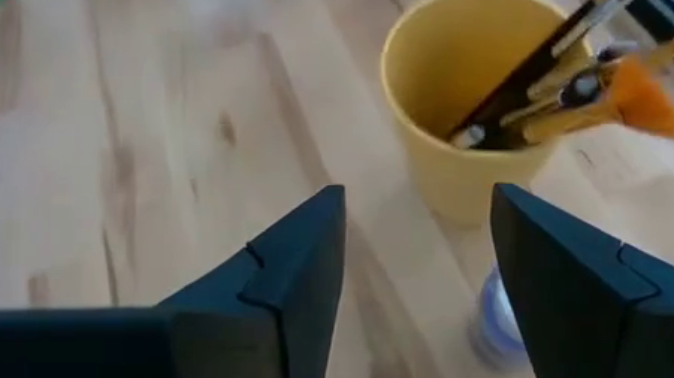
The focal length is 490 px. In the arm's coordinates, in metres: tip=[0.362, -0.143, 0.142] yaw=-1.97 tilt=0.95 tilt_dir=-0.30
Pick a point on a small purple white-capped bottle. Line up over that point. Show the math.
Small purple white-capped bottle: at (495, 318)
Going straight down, the gripper lands at: (444, 337)
Offset right in the picture ≈ 0.019 m
Offset up in the picture ≈ -0.008 m, after correcting for the viewing angle (in raw pixels, the point is above the landing spot)
Picture right, in the arm's axes = (cos(yaw), sin(yaw)) = (cos(-1.97), sin(-1.97)) = (-0.389, -0.921)
Picture up, in the arm's axes = (-sin(yaw), cos(yaw)) = (0.921, -0.389)
Move = offset right · picture right + offset up · picture up = 0.019 · (-0.389, -0.921) + (-0.008) · (0.921, -0.389) = (-0.015, -0.014) m
New position = tip + move = (0.362, -0.143) + (-0.015, -0.014) = (0.347, -0.157) m
Length of the move = √((-0.015)² + (-0.014)²) = 0.021 m
Lined up before moving (within 0.02 m)? 0.021 ≥ 0.02, so no
